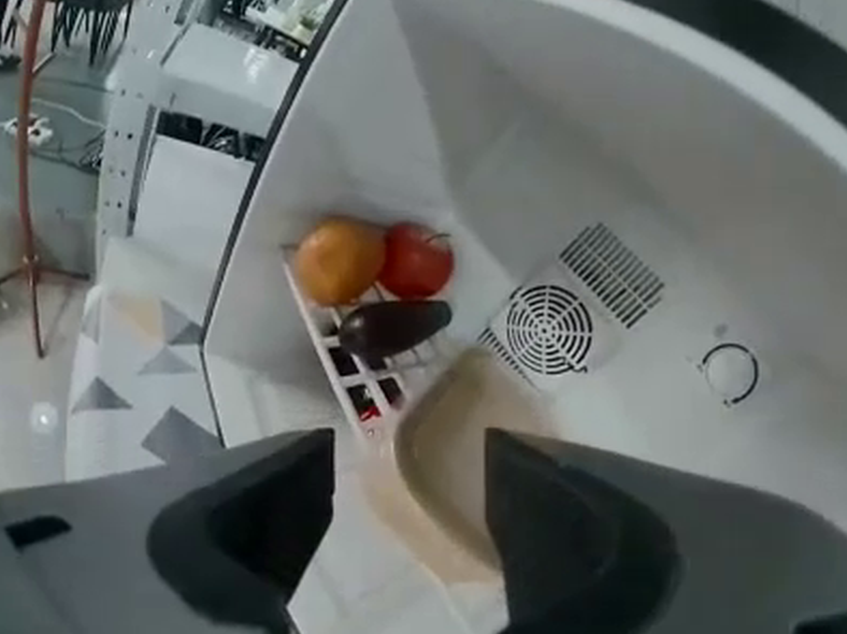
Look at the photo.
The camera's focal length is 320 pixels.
Determine whether the round fan grille is wider than 4 centimetres.
yes
How far does the round fan grille seen at column 544, row 327 sit from the dark aubergine seen at column 394, row 327? A rough figure will do.
13 centimetres
distance camera the red fruit
A rough figure will do.
30 centimetres
